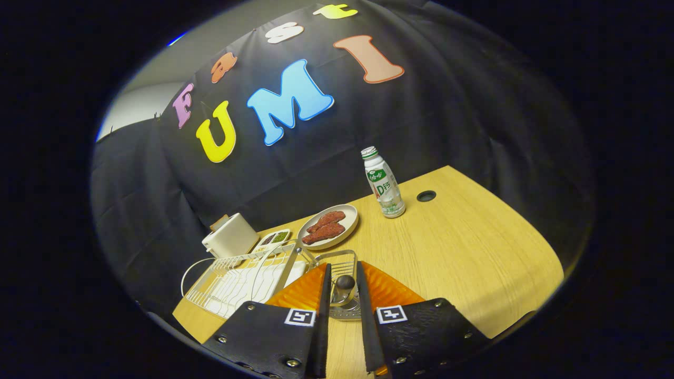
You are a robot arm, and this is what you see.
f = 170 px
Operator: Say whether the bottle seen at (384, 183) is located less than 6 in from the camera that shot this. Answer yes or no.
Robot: no
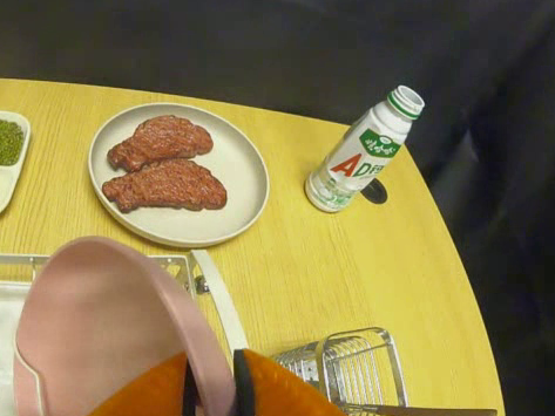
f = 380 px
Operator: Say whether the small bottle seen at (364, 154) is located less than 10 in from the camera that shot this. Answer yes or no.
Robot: no
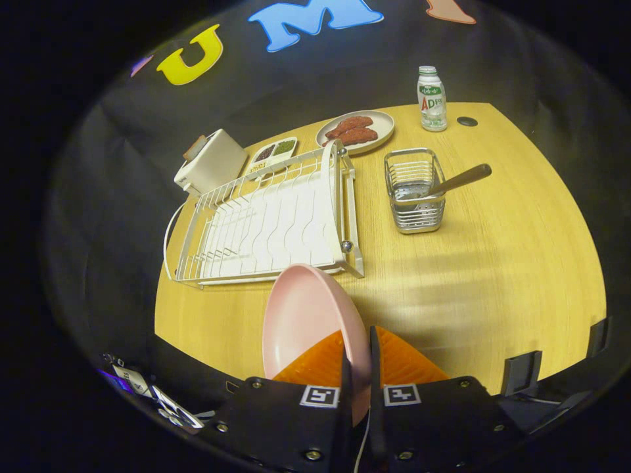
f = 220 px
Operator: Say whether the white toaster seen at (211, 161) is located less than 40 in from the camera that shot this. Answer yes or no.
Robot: yes
